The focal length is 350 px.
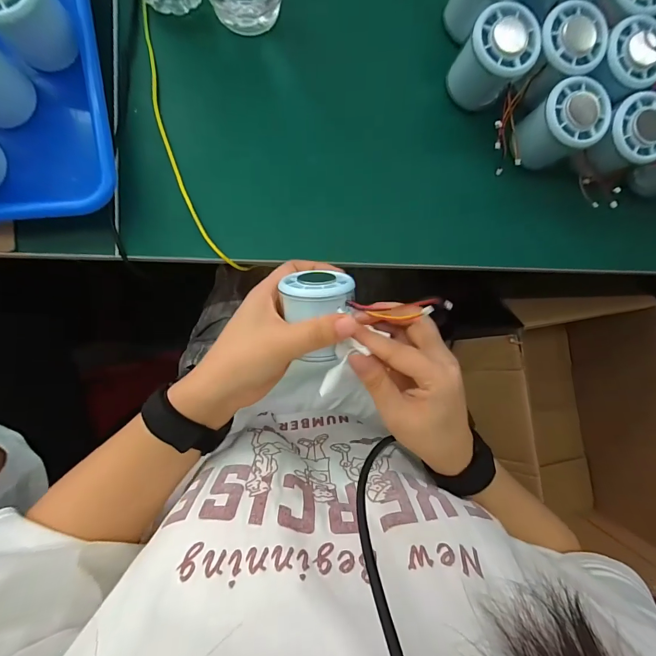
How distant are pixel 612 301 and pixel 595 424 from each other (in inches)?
8.54

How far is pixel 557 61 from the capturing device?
0.929 ft

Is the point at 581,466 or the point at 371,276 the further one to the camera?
the point at 581,466

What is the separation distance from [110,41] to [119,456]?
1.139 feet

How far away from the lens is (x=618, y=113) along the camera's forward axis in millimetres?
288

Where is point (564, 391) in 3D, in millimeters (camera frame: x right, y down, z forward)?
(447, 119, 650)

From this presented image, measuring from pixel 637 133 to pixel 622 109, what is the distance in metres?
0.024

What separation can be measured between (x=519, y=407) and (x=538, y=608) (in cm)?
31.1

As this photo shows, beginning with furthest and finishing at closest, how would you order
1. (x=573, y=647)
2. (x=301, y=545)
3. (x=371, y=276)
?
(x=371, y=276) → (x=301, y=545) → (x=573, y=647)

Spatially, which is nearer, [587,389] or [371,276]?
[371,276]

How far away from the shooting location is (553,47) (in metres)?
0.280

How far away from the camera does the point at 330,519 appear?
236mm

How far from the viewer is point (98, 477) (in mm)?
281

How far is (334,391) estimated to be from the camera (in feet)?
1.245

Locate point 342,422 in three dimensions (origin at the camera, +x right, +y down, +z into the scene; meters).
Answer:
(0.015, 0.093, 0.347)

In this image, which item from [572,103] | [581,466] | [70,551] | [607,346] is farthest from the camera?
[581,466]

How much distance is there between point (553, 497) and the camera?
0.676 metres

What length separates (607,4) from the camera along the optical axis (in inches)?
11.57

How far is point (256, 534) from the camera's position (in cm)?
21.5

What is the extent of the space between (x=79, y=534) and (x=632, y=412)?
707 millimetres

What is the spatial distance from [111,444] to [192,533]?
122mm

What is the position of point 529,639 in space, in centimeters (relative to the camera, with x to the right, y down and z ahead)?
(9.3, 14.3, 16.1)

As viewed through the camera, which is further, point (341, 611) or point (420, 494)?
point (420, 494)
